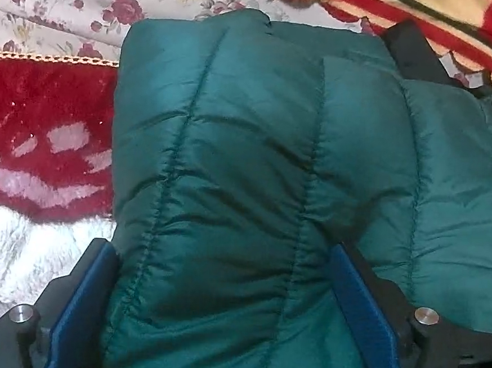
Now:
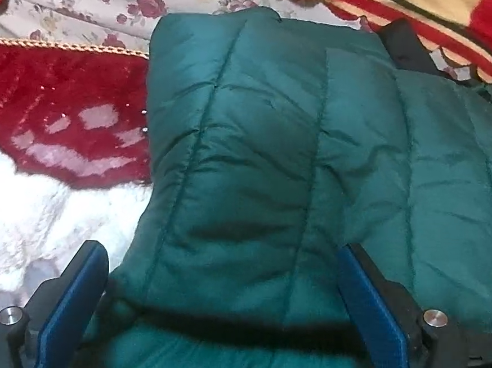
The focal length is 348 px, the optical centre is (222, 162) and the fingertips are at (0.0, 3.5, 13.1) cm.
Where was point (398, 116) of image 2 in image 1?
[405, 131]
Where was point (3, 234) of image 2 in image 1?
out of view
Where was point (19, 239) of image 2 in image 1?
out of view
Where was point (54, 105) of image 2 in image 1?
[23, 124]
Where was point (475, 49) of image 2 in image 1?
[488, 52]
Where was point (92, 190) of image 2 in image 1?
[55, 224]
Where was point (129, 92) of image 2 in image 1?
[103, 109]
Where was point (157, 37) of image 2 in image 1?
[125, 49]
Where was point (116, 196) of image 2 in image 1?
[81, 231]
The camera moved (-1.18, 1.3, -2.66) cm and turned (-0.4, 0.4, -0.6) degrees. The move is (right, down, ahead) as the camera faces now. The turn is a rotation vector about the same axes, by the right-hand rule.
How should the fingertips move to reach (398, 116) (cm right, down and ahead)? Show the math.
Same point in image 1: (405, 131)
Lens distortion: too large to triangulate
Estimated depth: about 14.1 cm
Right of the camera: about 7.9 cm
Down from the camera: about -2.1 cm
From the fingertips = (right, down, depth) - fingertips = (7.9, -2.1, 14.1) - (0.0, 3.5, 13.1) = (7.9, -5.6, 1.0) cm
Between the fingers? no
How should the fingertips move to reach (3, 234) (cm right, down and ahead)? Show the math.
Same point in image 1: out of view, so can't triangulate
Estimated depth: about 15.2 cm
Right of the camera: about -11.4 cm
Down from the camera: about 3.7 cm
From the fingertips = (right, down, depth) - fingertips = (-11.4, 3.7, 15.2) - (0.0, 3.5, 13.1) = (-11.4, 0.2, 2.1) cm
Between the fingers? no
